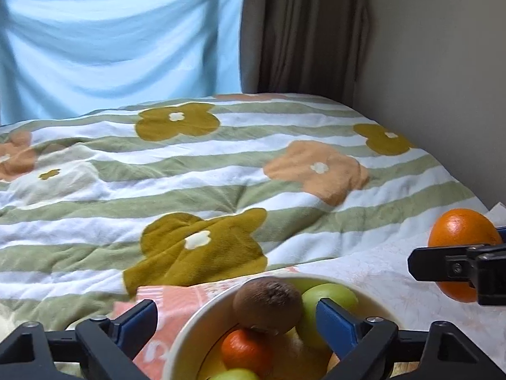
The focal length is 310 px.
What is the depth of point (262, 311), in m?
0.202
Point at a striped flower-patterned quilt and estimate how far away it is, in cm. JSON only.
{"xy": [160, 178], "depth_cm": 74.3}
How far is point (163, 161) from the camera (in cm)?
78.7
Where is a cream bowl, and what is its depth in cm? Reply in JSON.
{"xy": [193, 332], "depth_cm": 21.8}
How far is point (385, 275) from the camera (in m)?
0.307
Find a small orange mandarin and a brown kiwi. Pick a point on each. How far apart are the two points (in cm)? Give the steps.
Small orange mandarin: pixel (245, 351), depth ≈ 20.8 cm
Brown kiwi: pixel (268, 305), depth ≈ 20.2 cm
Difference in the image plane ≈ 3.8 cm
Depth difference = 20.8 − 20.2 = 0.6 cm
Distance = √(difference in the image plane² + depth difference²) = √(3.8² + 0.6²) = 3.8 cm
